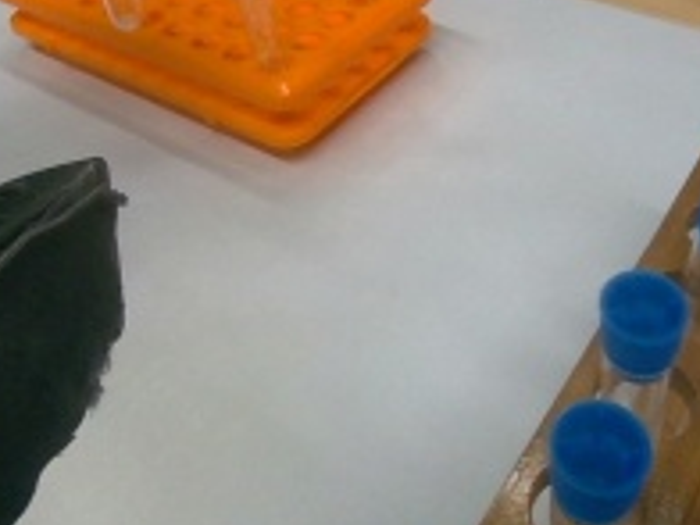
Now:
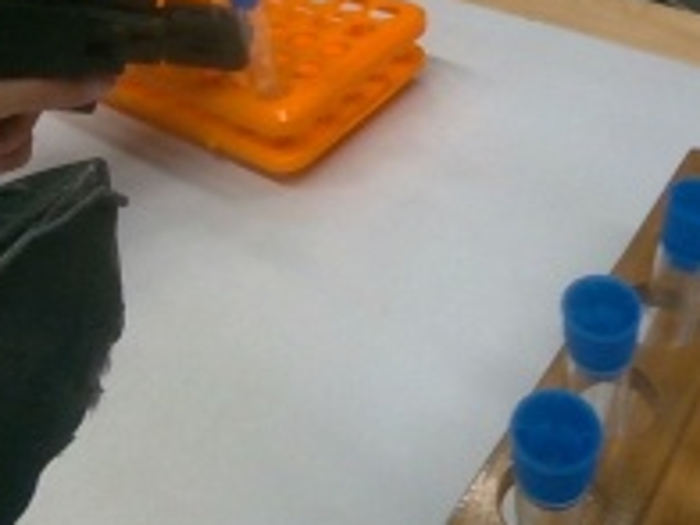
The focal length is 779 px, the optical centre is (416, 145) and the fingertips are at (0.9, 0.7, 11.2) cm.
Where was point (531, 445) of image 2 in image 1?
[572, 462]
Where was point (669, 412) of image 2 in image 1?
out of view
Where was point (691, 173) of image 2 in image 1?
out of view
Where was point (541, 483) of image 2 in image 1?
[583, 503]
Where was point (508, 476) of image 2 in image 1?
[542, 480]
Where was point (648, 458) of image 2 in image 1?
[688, 464]
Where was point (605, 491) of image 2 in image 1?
[645, 500]
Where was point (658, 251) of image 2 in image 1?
[695, 238]
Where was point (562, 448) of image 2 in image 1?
[608, 466]
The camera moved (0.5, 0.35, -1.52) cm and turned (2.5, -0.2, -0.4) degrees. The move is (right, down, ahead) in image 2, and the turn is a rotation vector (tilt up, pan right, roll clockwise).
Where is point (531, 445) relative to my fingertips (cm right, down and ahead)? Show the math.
In image 1: (572, 462)
Lens distortion: small
Without the rotation = (572, 462) rotated by (-2.5, 0.2, 0.4) degrees = (575, 504)
Shift in y = 504 - 445 = 59 px
Pixels from centre = 504 - 145 = 359 px
Depth = (focal length * move down - pixels from centre * move ahead) / shift = (779 * 0.35 - 359 * (-1.52)) / 59 = (272.65 - (-545.68)) / 59 = 818.33 / 59 = 13.9 cm
Right of the camera = (x - centre x) * depth / focal length = (531 - 416) * 13.9 / 779 = 2.1 cm
Down from the camera = (y - centre y) * depth / focal length = (445 - 145) * 13.9 / 779 = 5.4 cm
Offset = (right, down, depth) - fingertips = (2.1, 5.4, 13.9) - (0.9, 0.7, 11.2) = (1.2, 4.7, 2.7) cm
Between the fingers? no
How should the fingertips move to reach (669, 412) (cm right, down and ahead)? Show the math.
In image 1: out of view, so can't triangulate
Estimated depth: about 18.3 cm
Right of the camera = (x - centre x) * depth / focal length = (669 - 416) * 18.3 / 779 = 5.9 cm
Down from the camera = (y - centre y) * depth / focal length = (412 - 145) * 18.3 / 779 = 6.3 cm
Offset = (right, down, depth) - fingertips = (5.9, 6.3, 18.3) - (0.9, 0.7, 11.2) = (5.0, 5.6, 7.1) cm
Between the fingers? no
